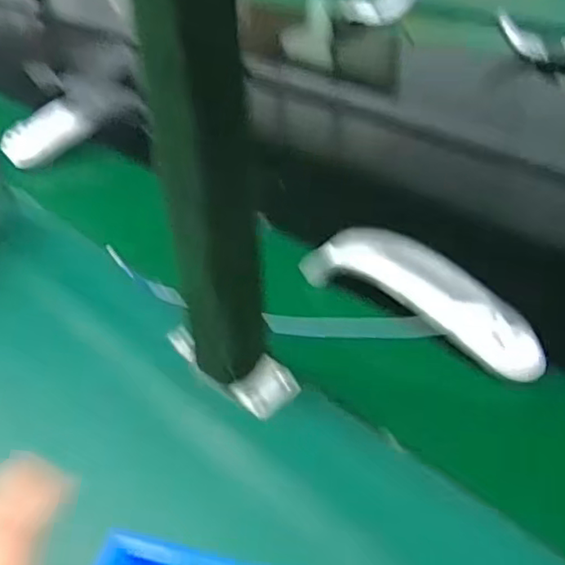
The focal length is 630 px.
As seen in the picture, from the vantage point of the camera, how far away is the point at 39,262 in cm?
59.9

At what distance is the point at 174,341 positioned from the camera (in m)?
0.50

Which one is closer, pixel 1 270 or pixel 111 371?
pixel 111 371

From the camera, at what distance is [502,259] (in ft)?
3.95

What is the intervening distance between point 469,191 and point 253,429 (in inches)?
34.95

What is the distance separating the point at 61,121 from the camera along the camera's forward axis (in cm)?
76.4

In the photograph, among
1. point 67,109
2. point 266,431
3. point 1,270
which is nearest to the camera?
point 266,431

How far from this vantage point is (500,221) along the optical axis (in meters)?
1.19

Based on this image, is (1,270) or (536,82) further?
(536,82)

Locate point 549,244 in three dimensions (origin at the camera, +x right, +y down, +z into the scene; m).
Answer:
(0.481, -0.069, 1.152)

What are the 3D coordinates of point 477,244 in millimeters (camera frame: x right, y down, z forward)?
(372, -73, 1221)

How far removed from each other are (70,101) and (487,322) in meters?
0.59

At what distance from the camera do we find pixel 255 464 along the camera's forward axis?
0.43m

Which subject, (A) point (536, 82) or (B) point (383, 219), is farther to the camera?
(B) point (383, 219)

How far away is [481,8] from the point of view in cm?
103.5

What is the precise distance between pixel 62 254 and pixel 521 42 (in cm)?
70.5

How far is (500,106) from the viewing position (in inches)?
42.76

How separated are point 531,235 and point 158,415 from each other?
0.90 m

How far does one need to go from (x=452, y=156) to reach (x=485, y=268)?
0.22 m

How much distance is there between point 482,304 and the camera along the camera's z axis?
48.1cm

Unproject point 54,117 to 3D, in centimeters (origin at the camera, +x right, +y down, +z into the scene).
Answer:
(-27.9, -20.2, 76.0)

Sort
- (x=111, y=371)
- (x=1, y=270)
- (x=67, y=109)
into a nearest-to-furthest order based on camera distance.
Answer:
(x=111, y=371)
(x=1, y=270)
(x=67, y=109)

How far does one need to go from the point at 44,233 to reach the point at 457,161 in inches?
32.17
